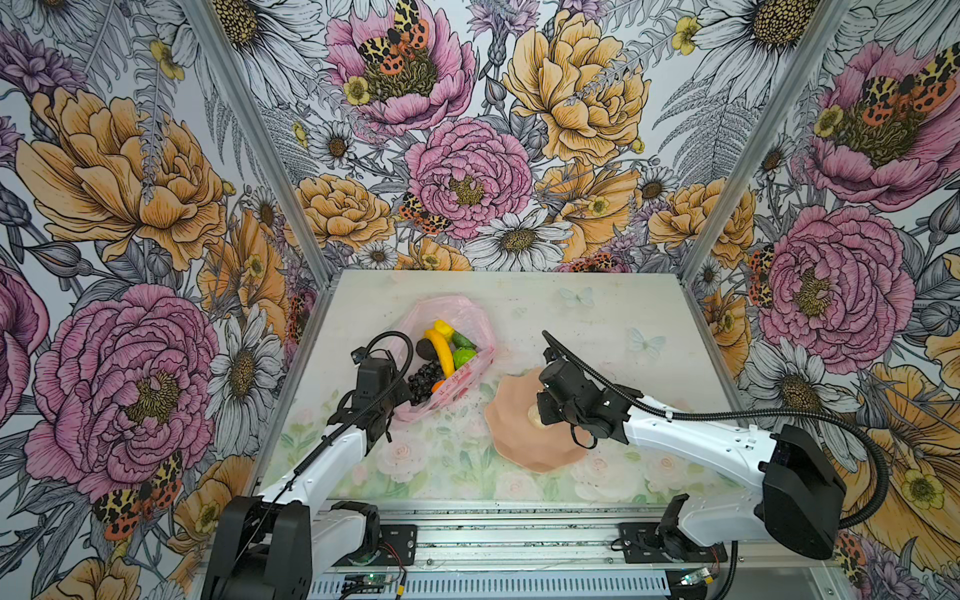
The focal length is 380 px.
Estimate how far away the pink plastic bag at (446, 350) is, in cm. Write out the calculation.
Physical span ≈ 29.4 cm
Opposite edges: (441, 406), (451, 295)
Span in the image = √((451 - 441)² + (406 - 295)²) = 111 px
Depth = focal length × physical span / span in the image = 380 × 29.4 / 111 = 100.6 cm
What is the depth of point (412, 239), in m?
1.171
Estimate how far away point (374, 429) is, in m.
0.636
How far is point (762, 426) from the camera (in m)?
0.945
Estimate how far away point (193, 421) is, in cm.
72.3
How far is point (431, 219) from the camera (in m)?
1.117
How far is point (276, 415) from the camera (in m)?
0.987
